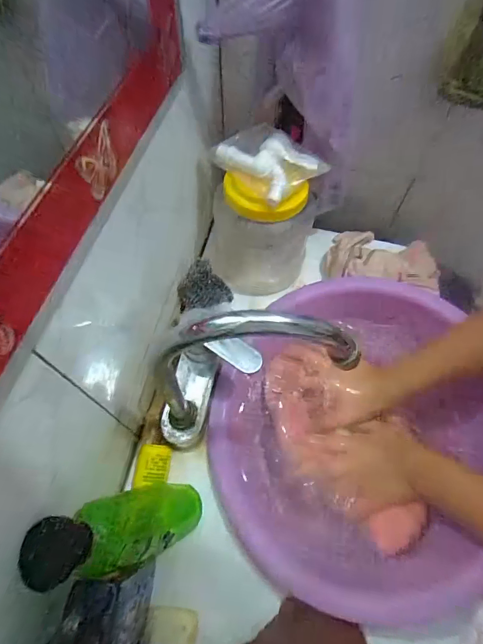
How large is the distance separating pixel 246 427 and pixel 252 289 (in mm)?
194

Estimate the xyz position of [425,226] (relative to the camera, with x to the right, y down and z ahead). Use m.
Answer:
(0.328, -0.170, 0.620)

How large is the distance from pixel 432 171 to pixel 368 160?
10.3 centimetres

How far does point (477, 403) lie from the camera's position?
0.415 meters

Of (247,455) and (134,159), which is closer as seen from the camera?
(134,159)

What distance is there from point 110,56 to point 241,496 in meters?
0.505

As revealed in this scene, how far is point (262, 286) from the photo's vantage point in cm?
55.8

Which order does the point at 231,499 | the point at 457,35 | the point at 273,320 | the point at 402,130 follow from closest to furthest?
the point at 273,320 → the point at 457,35 → the point at 231,499 → the point at 402,130

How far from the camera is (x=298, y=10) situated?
46.0 centimetres

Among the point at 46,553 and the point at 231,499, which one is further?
the point at 231,499

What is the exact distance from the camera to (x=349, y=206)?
618 mm

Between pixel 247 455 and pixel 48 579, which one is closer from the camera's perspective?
pixel 48 579

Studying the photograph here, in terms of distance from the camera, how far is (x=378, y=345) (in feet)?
1.703

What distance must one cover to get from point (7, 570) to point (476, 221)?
0.708 metres

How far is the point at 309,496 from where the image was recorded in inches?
17.38

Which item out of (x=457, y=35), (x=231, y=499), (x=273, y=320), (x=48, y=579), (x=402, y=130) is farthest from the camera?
(x=402, y=130)

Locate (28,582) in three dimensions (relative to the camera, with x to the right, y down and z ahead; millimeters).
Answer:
(-130, 160, 269)

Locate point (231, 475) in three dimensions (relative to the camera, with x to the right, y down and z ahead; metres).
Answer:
(-0.007, 0.171, 0.455)

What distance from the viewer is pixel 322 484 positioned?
0.443 meters

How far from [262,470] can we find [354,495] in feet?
0.348

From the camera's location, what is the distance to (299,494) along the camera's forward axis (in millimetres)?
444

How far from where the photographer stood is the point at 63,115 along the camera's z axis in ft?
1.534
